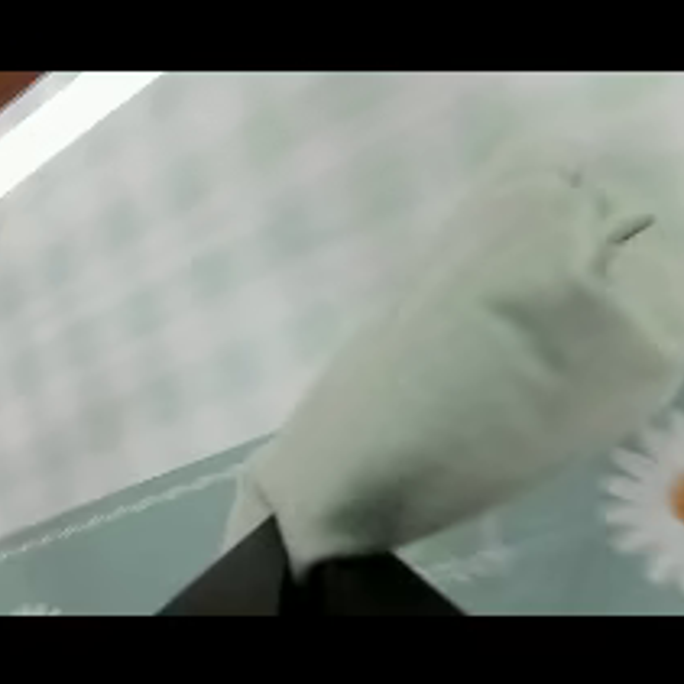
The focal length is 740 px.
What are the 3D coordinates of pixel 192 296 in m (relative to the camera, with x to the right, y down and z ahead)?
(-0.126, -0.038, 0.625)

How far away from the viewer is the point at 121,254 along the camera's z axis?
65.7 centimetres

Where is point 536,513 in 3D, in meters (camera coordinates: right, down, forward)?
(0.133, 0.118, 0.511)

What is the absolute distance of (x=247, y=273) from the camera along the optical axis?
0.60m

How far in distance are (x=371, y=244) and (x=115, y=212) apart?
0.820ft

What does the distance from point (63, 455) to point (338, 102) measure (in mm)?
421

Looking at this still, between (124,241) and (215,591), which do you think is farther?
(124,241)

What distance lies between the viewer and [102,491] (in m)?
0.69

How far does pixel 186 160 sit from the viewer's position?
626 mm

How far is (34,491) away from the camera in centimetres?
73.6

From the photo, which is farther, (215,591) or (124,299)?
(124,299)

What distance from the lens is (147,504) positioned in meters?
0.67

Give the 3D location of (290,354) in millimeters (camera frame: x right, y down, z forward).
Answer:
(-41, 10, 592)

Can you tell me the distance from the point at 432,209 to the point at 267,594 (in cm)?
42.4

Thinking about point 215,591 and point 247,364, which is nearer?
point 215,591

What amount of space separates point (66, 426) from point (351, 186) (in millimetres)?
365

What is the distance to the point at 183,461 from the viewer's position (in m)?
0.65

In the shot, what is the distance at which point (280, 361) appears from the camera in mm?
596

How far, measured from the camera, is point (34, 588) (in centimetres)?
74.5

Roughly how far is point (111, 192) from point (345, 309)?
0.824 feet

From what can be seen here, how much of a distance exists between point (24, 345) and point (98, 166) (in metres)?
0.19
